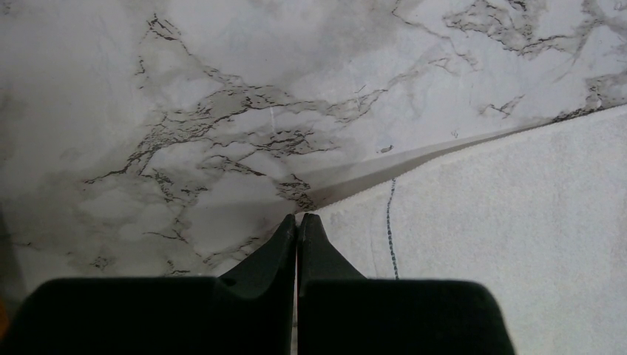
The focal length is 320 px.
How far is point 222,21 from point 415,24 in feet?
0.337

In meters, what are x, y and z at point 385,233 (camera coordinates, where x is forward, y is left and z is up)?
(0.200, -0.043, -0.032)

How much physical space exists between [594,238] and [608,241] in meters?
0.016

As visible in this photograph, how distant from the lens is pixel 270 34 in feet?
0.517

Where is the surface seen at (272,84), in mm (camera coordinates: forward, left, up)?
(163, 22, 49)

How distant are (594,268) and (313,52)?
274 millimetres

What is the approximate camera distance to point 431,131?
192 mm

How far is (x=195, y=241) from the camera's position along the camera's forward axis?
0.560 feet

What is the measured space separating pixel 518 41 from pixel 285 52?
144 millimetres

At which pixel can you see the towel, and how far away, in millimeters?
(503, 222), 220 millimeters

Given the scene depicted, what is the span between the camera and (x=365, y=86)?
0.176 metres

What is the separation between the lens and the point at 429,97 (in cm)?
18.7

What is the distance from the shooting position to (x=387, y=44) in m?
0.174

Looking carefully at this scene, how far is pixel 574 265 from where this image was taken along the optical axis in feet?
0.807

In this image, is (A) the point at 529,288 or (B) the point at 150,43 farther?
(A) the point at 529,288

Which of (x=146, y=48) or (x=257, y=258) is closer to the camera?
(x=257, y=258)

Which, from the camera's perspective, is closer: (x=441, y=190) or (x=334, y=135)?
(x=334, y=135)

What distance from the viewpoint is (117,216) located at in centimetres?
15.8
